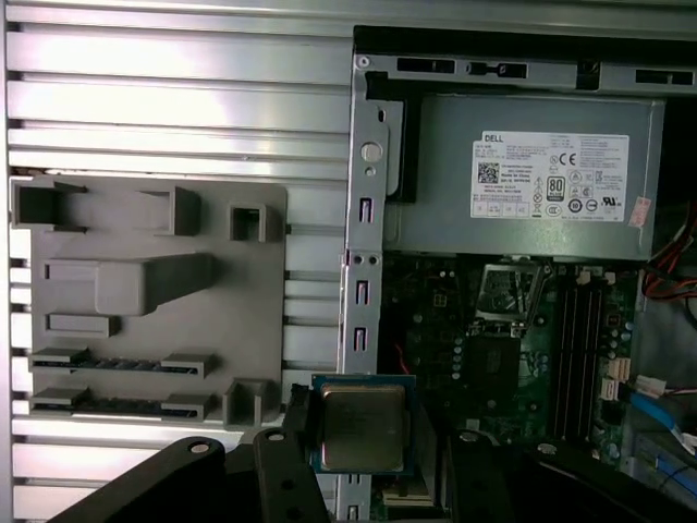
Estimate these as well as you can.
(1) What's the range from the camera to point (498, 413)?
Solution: 0.367 m.
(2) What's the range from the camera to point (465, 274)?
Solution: 0.357 m.
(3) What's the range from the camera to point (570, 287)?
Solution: 0.355 m.
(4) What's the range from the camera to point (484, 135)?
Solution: 0.211 m.
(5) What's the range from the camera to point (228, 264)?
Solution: 0.368 m.
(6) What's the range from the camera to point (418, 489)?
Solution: 0.368 m.
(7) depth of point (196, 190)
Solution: 0.366 m.
